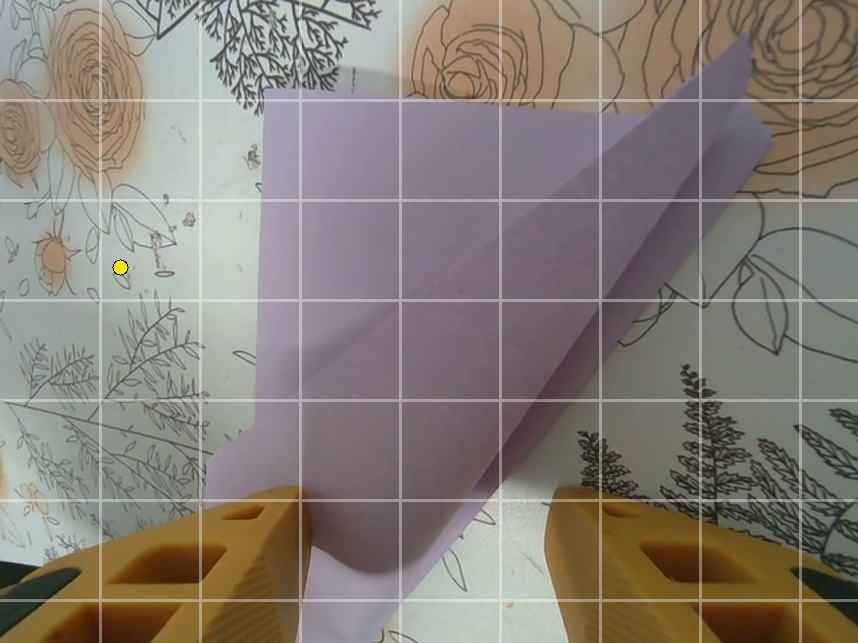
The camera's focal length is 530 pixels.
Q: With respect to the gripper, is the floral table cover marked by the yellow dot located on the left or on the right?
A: Left
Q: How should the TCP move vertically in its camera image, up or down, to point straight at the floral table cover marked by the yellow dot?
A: Up
